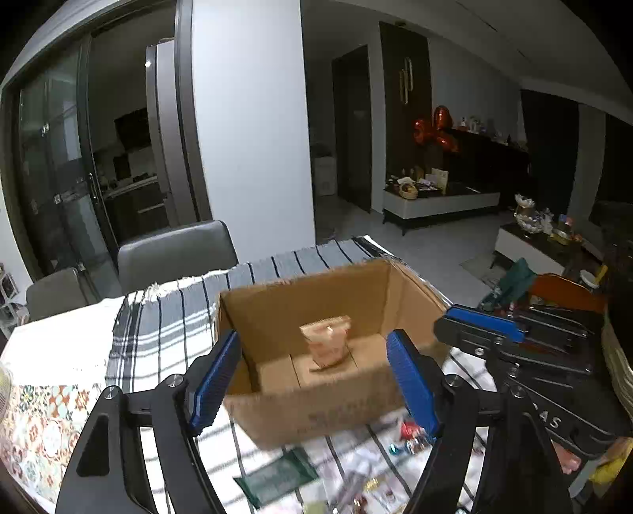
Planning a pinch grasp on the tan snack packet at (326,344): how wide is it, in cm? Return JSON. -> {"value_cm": 5.6}
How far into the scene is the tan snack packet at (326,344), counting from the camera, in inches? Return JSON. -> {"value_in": 12.2}
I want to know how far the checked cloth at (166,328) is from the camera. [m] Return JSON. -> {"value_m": 0.427}
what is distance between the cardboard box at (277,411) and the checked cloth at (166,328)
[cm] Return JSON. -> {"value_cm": 37.1}
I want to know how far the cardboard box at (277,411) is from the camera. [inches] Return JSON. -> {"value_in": 6.9}
